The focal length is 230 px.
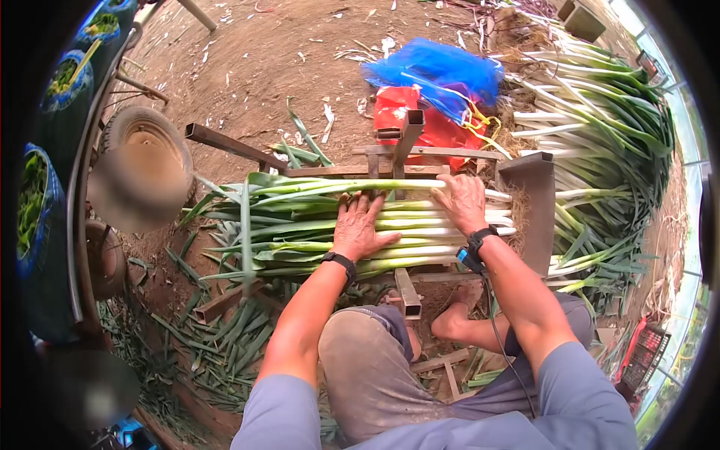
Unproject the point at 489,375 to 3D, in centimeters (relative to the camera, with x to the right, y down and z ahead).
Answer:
(48.8, 57.4, 69.2)

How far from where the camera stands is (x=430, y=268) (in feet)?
2.307

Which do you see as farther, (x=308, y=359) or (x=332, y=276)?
(x=332, y=276)

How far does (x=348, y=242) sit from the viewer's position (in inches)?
19.35

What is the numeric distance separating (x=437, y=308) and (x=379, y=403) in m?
0.480

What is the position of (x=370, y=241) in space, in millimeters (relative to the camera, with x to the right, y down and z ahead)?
(5, 19, 502)

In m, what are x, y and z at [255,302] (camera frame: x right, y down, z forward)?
(-0.398, 0.250, 0.724)

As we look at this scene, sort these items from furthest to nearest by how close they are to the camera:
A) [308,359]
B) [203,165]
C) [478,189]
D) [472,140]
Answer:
[203,165] > [472,140] > [478,189] > [308,359]

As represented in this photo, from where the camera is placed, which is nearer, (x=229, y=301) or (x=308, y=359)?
(x=308, y=359)

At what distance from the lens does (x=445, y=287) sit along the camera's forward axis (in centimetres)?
71.2

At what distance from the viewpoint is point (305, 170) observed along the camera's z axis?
2.220ft

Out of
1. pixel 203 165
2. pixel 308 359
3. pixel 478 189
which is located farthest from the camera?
pixel 203 165

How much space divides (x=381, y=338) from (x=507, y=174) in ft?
1.632

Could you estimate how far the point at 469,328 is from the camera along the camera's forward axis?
1.703ft

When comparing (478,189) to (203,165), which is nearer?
(478,189)

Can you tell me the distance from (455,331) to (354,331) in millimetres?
388

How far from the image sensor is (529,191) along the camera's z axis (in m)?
0.442

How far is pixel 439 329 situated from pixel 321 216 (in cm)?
47.5

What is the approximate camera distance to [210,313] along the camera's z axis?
32.5 centimetres

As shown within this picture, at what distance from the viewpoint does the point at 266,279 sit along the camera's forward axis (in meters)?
0.552

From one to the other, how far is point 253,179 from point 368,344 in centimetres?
47.2

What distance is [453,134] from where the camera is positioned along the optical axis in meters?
0.650

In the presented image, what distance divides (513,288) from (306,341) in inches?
13.19
